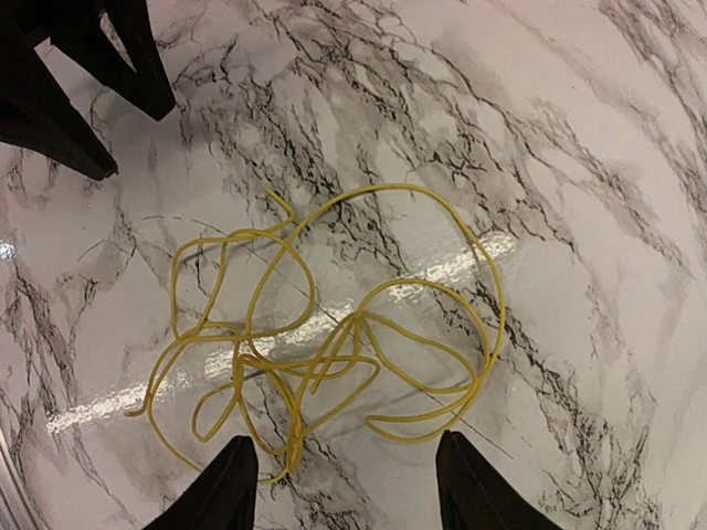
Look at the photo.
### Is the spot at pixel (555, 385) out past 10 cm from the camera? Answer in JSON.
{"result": true}

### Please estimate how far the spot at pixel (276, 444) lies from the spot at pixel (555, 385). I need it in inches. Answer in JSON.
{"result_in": 5.1}

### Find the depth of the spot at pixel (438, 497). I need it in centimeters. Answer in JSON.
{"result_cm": 14.7}

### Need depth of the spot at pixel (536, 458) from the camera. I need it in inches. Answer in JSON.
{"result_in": 5.7}

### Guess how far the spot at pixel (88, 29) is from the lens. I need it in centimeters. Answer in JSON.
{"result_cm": 12.0}

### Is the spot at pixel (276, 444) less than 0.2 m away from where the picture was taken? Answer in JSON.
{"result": true}

